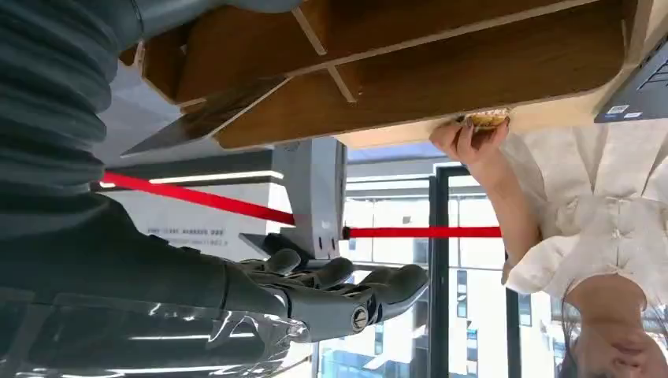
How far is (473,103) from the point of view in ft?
0.439

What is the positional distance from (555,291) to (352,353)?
11.426 ft

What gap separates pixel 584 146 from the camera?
701mm

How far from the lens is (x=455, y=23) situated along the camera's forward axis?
0.114 metres

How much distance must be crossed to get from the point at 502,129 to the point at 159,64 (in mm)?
457

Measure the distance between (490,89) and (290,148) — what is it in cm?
126.1

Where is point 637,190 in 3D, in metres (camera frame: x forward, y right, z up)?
(0.701, 0.630, 0.001)

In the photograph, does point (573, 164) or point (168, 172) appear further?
point (168, 172)

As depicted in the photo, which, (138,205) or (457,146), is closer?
(457,146)

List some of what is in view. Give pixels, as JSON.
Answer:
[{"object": "card", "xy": [485, 118]}]

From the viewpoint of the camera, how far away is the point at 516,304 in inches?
122.16

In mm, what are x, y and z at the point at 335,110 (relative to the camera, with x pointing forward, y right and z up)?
(167, 0, 40)

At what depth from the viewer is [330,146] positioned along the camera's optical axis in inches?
57.93

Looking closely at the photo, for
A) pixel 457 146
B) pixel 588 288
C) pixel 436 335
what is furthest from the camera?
pixel 436 335

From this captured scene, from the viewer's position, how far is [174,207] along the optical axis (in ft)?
12.383

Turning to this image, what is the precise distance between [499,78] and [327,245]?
1.229 meters

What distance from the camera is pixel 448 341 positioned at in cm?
324.7

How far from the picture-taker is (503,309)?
10.444 feet
